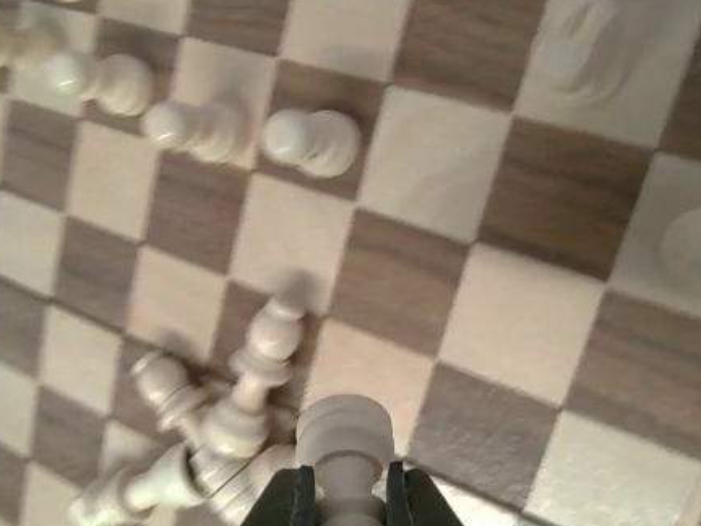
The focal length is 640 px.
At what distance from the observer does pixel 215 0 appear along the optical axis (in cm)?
16.8

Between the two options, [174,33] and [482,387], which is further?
[174,33]

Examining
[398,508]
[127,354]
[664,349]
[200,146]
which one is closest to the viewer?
[398,508]

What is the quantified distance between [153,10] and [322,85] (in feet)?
0.185

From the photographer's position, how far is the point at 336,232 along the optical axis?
0.161 metres

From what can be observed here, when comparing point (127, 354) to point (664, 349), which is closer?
point (664, 349)

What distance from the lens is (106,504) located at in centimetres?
18.1

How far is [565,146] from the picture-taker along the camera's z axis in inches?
5.47

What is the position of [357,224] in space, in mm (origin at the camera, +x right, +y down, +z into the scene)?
(2, -9, 159)

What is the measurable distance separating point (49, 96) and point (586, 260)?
161mm

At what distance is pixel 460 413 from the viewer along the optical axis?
0.503 feet

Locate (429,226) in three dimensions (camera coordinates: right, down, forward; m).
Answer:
(0.019, -0.009, 0.152)

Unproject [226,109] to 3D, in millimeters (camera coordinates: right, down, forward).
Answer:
(-32, -40, 166)

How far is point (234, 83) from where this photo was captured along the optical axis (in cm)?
16.8

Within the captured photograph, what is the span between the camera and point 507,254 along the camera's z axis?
14.6 cm

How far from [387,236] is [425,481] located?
0.079 m

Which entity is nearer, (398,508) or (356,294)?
(398,508)

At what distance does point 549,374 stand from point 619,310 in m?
0.021

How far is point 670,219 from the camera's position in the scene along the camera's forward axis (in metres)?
0.133

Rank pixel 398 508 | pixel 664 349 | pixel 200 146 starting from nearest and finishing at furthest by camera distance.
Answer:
pixel 398 508 → pixel 664 349 → pixel 200 146

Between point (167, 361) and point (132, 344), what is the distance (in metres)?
0.019

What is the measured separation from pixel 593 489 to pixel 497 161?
0.255 feet

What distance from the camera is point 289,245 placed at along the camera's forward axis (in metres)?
0.166
